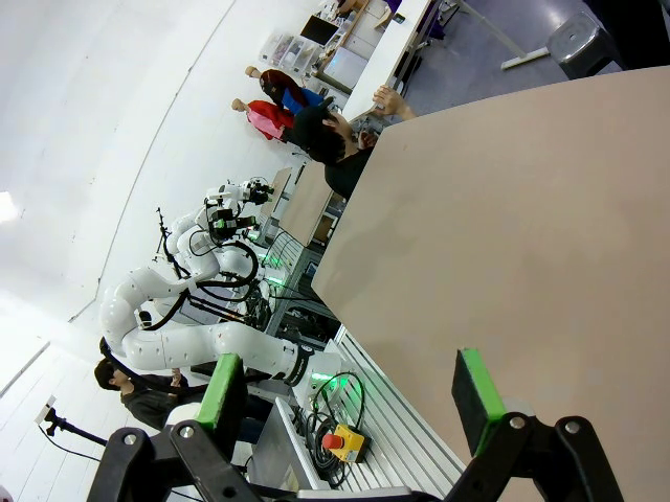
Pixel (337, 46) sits 3.6 m from the camera.
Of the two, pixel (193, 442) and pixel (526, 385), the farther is pixel (526, 385).
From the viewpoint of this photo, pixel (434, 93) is 3.2 m away.
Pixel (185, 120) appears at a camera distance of 4.4 m.
